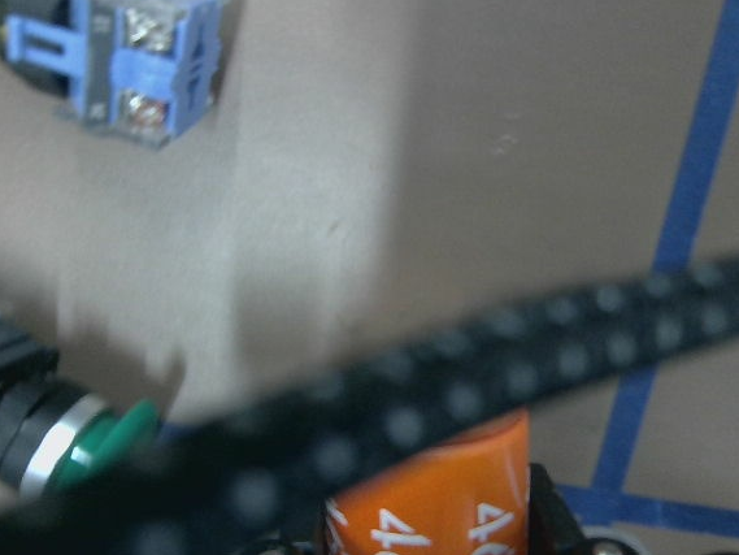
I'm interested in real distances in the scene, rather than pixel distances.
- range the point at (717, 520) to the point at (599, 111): 0.13 metres
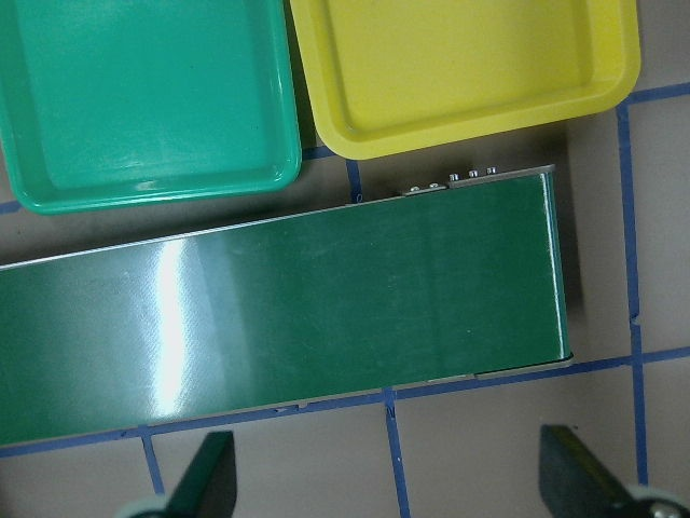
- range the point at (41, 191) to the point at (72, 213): 0.03 metres
